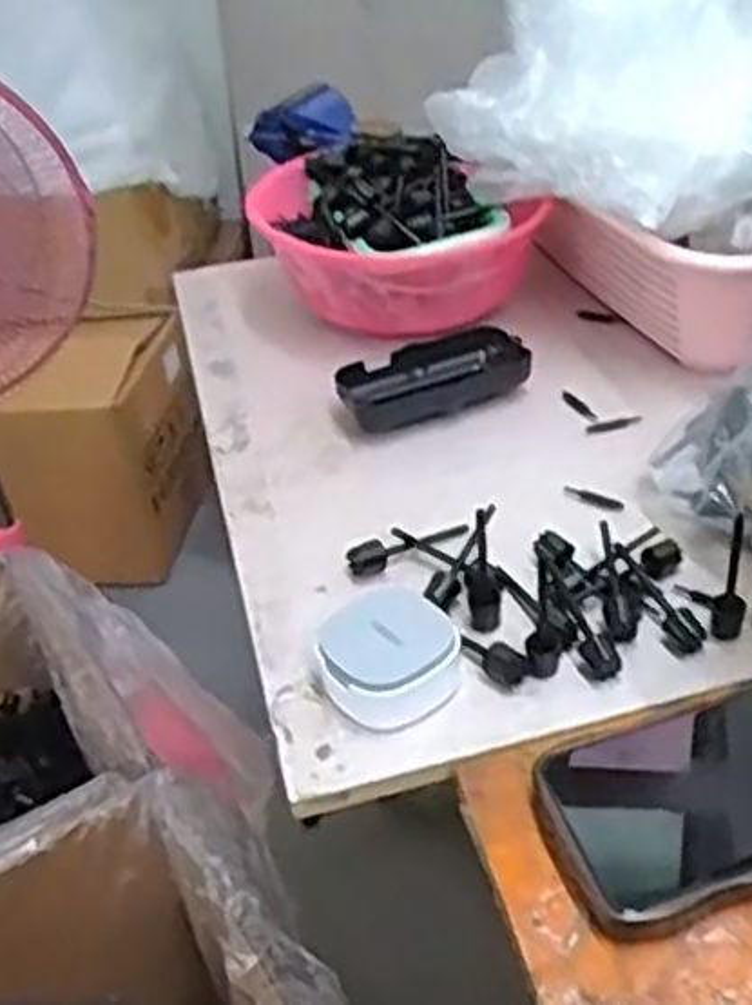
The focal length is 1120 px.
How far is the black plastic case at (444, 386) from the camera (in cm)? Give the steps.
Endpoints: (341, 403), (530, 349)
Physical size ~ 11.3 cm
Size in the image = sqrt((530 - 341)**2 + (403 - 349)**2) = 197 px
Depth = focal length * physical size / size in the image = 1120 * 11.3 / 197 = 64.2 cm
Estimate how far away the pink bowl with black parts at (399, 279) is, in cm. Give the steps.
Endpoints: (243, 210), (530, 257)
Physical size ~ 18.5 cm
Size in the image = sqrt((530 - 243)**2 + (257 - 210)**2) = 291 px
Depth = focal length * physical size / size in the image = 1120 * 18.5 / 291 = 71.2 cm
